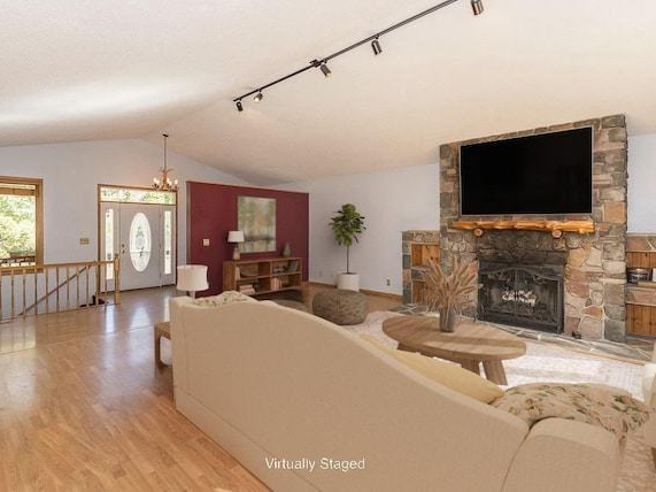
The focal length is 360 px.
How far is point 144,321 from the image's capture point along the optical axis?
522 cm

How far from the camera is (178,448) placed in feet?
7.05

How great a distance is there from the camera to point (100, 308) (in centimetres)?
590

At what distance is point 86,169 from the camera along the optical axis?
7.05m

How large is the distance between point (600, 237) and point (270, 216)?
5278 mm

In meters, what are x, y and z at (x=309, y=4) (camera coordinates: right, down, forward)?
(-0.13, -1.72, 2.58)

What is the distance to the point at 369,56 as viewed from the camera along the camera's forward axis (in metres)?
3.86

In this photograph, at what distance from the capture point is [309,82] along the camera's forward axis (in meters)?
4.56

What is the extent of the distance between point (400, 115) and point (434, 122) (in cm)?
51

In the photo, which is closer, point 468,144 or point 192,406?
point 192,406

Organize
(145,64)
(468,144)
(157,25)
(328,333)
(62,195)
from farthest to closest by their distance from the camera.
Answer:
1. (62,195)
2. (468,144)
3. (145,64)
4. (157,25)
5. (328,333)

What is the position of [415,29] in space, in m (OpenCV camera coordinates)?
(0.80, -2.00, 3.38)

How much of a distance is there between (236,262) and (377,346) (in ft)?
16.9

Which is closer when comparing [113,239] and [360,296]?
[360,296]

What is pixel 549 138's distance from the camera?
4.78 meters

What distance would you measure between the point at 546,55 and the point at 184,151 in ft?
23.5

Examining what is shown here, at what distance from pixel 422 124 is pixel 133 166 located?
6092mm

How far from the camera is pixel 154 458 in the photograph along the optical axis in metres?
2.05

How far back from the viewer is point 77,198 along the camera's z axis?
273 inches

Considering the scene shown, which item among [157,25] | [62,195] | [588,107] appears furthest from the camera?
[62,195]

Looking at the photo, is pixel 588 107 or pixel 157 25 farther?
pixel 588 107

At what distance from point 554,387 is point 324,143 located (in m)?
5.82

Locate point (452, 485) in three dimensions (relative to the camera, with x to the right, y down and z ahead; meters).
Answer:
(0.37, 0.73, 1.12)
